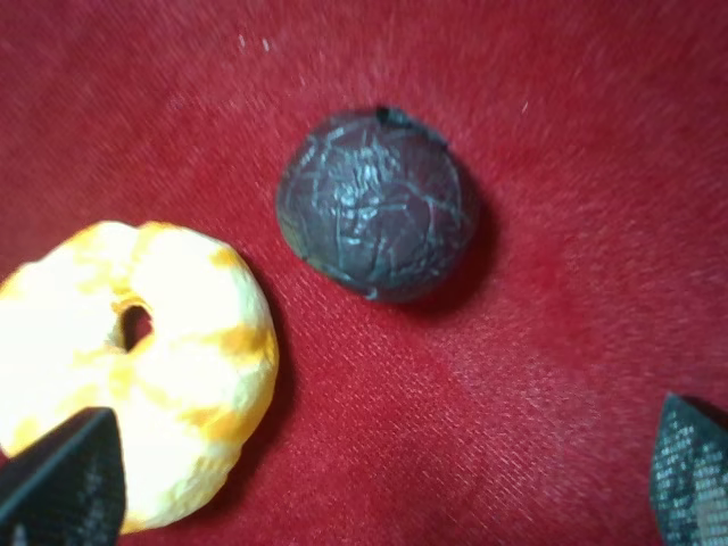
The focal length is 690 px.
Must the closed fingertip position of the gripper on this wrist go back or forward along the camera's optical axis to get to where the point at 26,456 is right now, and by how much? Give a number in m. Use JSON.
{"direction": "back", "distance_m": 0.025}

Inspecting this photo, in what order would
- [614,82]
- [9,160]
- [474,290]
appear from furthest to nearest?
[9,160]
[474,290]
[614,82]

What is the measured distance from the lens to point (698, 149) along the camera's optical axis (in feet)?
0.701

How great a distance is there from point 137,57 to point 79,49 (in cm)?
2.2

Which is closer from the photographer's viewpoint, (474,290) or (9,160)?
(474,290)

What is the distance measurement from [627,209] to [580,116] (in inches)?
1.30

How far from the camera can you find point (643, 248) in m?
0.222

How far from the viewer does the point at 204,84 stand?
0.791 ft

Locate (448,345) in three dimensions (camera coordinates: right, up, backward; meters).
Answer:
(0.029, -0.025, -0.240)

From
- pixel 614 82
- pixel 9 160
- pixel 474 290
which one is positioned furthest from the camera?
pixel 9 160

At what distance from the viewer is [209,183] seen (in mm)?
247

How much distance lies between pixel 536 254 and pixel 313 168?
85mm

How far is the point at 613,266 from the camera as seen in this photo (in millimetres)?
225

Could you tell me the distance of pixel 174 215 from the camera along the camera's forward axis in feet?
0.826

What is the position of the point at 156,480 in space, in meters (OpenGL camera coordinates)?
(-0.068, -0.067, -0.225)

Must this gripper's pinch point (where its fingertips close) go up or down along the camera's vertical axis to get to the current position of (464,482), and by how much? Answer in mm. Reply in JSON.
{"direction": "down", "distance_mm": 45}

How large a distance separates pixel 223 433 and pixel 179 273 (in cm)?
5.5

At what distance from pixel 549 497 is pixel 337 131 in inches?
5.81

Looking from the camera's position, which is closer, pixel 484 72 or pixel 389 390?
pixel 484 72

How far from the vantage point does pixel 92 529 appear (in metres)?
0.112

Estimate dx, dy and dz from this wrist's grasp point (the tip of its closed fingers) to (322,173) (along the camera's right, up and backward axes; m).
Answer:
(-0.014, 0.056, -0.064)

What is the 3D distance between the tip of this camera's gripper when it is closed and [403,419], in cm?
13.1

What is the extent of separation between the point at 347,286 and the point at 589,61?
103mm

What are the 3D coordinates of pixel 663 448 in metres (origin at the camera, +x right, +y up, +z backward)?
(0.054, -0.032, -0.127)

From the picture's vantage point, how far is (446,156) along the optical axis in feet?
0.619

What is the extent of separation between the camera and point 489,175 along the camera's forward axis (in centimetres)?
22.7
